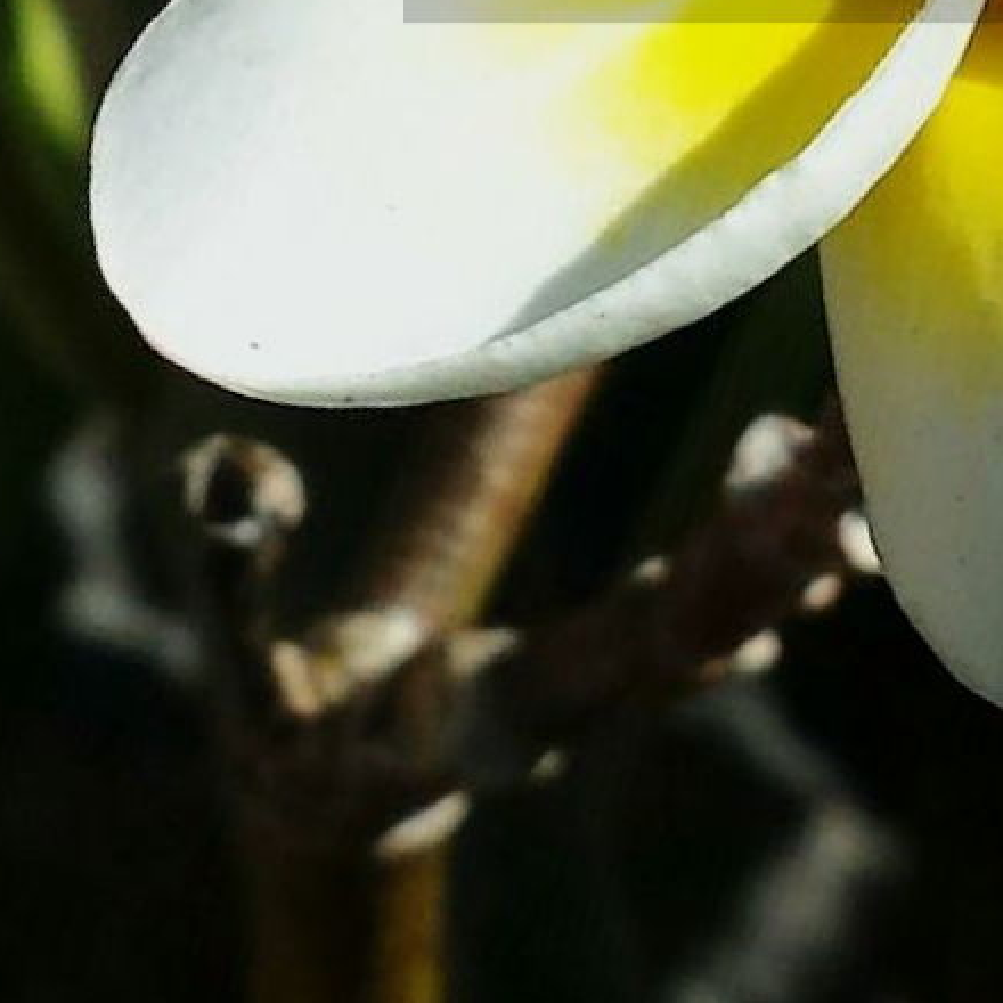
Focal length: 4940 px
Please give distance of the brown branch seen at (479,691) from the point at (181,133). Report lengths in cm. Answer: 5.4 centimeters
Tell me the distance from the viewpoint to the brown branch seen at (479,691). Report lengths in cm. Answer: 21.4 centimeters
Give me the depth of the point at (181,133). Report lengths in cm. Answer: 16.7 centimeters
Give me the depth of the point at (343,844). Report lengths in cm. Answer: 22.1 centimeters
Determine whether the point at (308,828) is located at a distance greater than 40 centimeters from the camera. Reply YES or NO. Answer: NO
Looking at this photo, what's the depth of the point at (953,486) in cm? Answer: 16.4 centimeters
